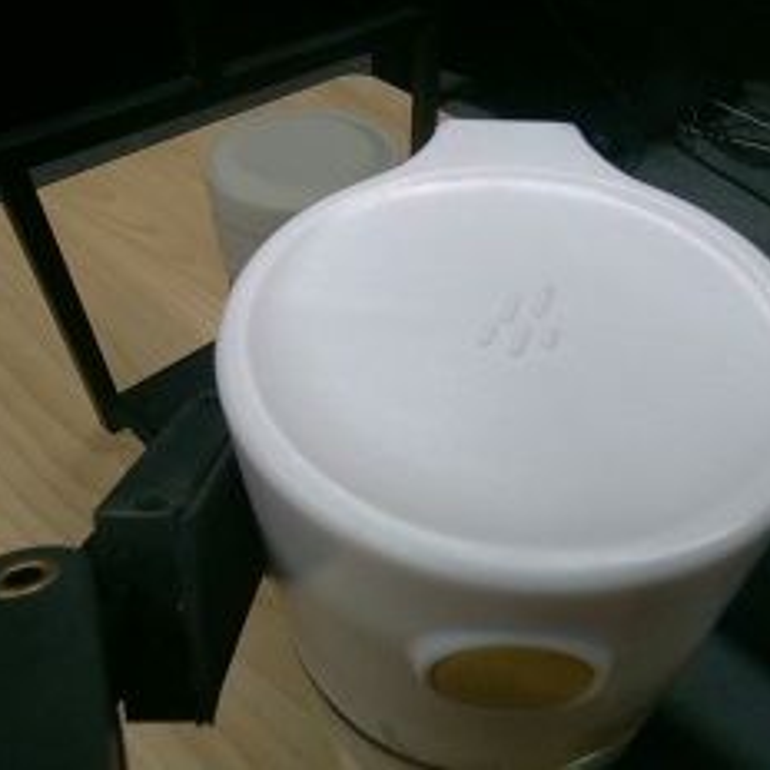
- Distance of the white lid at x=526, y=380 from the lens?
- ~6.8 centimeters
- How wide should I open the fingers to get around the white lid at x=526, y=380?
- ~5.6 centimeters
